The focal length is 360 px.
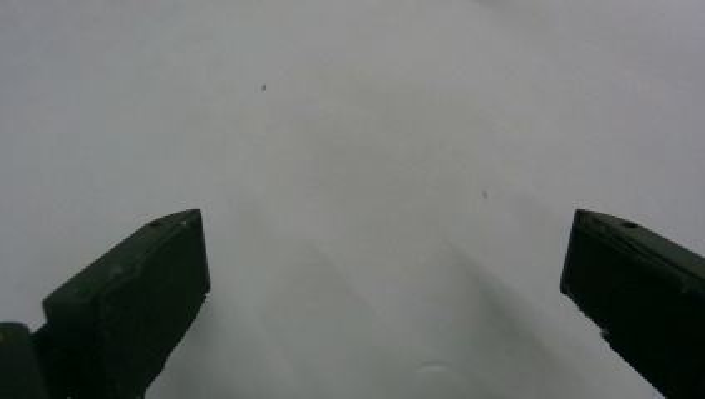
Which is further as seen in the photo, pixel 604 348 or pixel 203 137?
pixel 203 137

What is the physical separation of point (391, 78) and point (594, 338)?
0.396 feet

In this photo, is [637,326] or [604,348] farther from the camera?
[604,348]

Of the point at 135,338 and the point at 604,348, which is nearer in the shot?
the point at 135,338

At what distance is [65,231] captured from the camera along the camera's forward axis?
0.397 ft

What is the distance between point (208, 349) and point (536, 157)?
134 mm

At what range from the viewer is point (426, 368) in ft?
0.346

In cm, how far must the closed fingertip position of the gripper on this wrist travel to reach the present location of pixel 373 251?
1.4

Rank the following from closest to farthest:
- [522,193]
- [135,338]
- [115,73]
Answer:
[135,338] → [522,193] → [115,73]

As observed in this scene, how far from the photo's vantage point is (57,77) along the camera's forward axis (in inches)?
6.03

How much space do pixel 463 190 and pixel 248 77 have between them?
0.101 m

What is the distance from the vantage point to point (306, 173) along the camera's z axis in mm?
134

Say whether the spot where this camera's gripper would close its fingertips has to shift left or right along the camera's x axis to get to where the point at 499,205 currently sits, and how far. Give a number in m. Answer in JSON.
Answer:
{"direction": "right", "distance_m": 0.045}

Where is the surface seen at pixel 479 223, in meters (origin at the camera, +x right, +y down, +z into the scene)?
(0.045, 0.009, 0.127)

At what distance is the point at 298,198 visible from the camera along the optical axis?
13.0 cm

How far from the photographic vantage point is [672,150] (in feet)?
0.474

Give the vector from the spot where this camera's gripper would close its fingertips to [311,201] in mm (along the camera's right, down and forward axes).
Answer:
(-23, -5, 17)

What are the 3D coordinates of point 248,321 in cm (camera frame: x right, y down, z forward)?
(-3.1, 3.7, 11.0)

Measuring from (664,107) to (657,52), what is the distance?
35 millimetres

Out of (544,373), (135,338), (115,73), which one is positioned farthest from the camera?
(115,73)

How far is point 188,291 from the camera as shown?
8.0 centimetres

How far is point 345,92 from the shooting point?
0.153m

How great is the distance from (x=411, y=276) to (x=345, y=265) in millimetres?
22

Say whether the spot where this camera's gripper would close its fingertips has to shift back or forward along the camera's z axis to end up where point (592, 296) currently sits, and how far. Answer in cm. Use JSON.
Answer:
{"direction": "back", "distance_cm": 3.4}

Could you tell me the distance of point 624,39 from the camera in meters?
0.174

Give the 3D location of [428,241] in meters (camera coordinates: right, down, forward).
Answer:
(0.026, 0.015, 0.124)

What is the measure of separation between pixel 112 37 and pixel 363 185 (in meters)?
0.137
